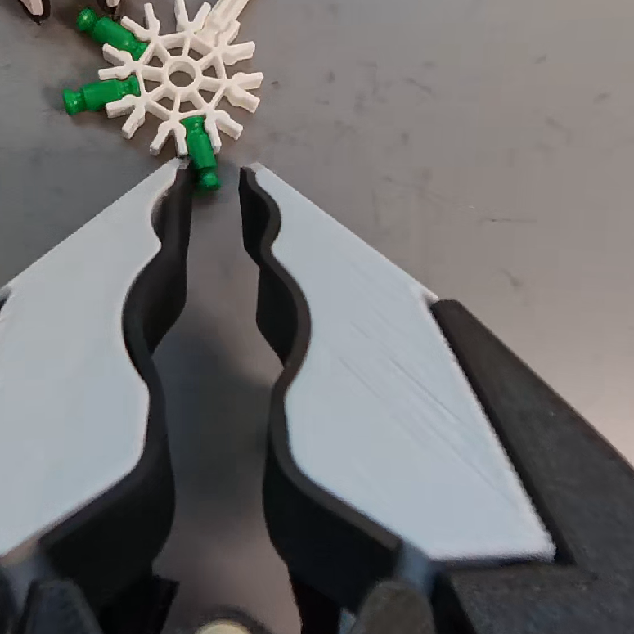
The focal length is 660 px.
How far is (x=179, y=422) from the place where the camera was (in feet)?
0.484

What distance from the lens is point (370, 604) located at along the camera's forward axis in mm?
64

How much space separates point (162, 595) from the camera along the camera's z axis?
14.4 cm

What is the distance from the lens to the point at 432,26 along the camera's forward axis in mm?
167

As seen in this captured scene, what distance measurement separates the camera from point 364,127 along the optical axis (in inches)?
6.34

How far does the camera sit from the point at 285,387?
8.4 centimetres

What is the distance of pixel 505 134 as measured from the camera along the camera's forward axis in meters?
0.170
